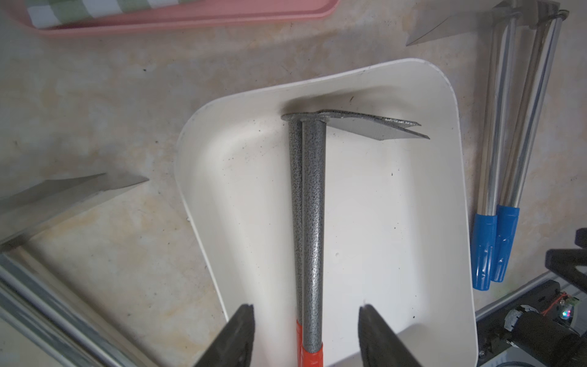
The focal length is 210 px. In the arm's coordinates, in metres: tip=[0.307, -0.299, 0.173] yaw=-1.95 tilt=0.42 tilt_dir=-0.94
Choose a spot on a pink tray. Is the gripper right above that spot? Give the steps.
Pink tray: pixel (204, 13)
Going straight down, the gripper lands at: (267, 220)
Offset right in the image ≈ -0.057 m
Offset up in the image ≈ 0.197 m
Image right, in the arm's axes = (cos(yaw), sin(yaw)) = (cos(-1.95), sin(-1.95)) = (-0.370, -0.929)
Image up, in the arm's axes = (-sin(yaw), cos(yaw)) = (0.929, -0.370)
Move = offset right * image right + offset up * image up = -0.057 * (-0.370, -0.929) + 0.197 * (0.929, -0.370) = (0.204, -0.020) m
Goal = tip + move = (0.307, -0.299) + (0.204, -0.020) = (0.511, -0.319) m
Distance to move = sqrt(0.204^2 + (-0.020)^2) = 0.205 m
Lined up (within 0.02 m)? 0.205 >= 0.02, so no
